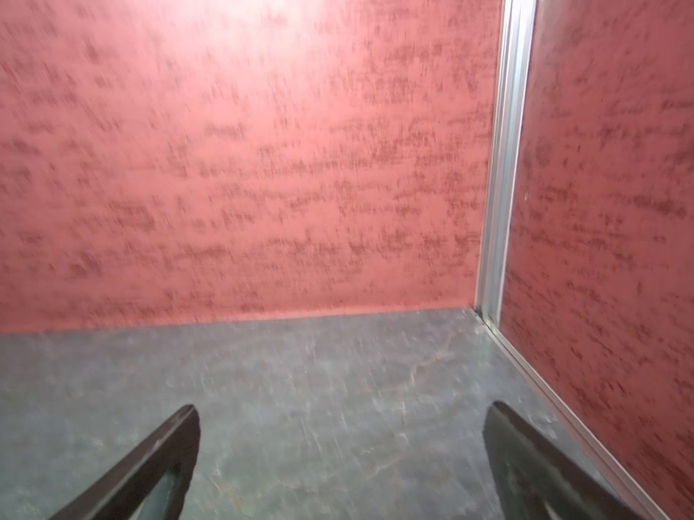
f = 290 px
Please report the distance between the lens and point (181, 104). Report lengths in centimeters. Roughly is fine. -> 46 centimeters
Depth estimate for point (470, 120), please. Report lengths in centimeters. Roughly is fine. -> 50 centimeters
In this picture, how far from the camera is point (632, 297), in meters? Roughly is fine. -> 0.31 meters
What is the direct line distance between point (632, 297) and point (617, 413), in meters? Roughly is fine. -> 0.13 meters
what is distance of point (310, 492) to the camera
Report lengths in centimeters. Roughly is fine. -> 27 centimeters
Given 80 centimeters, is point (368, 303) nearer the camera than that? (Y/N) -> Y
